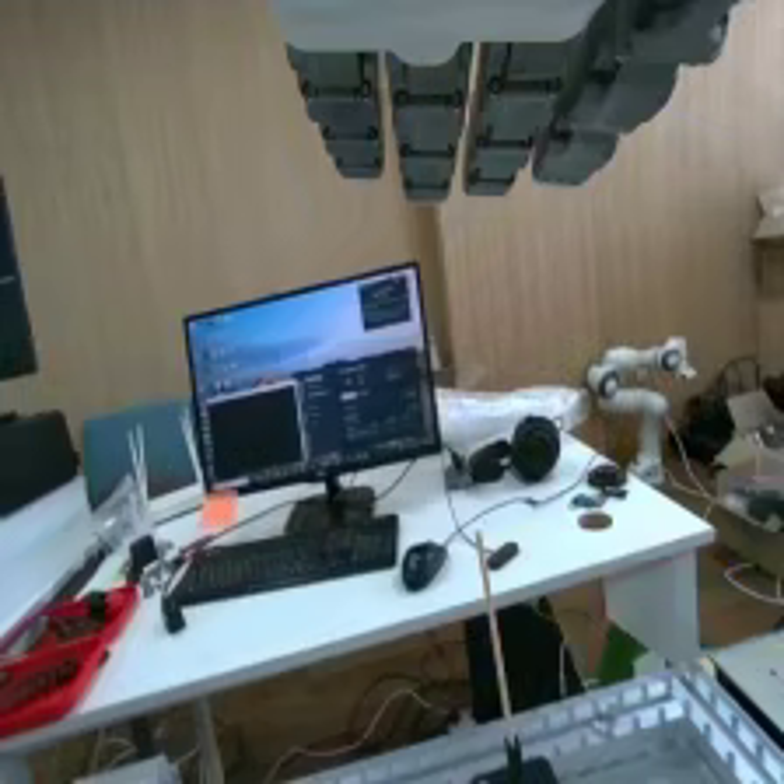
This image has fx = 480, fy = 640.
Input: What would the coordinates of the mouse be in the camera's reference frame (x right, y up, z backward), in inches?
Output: [1.6, -8.4, -31.4]
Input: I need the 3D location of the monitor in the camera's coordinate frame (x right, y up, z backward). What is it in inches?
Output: [-6.4, 0.5, -41.7]
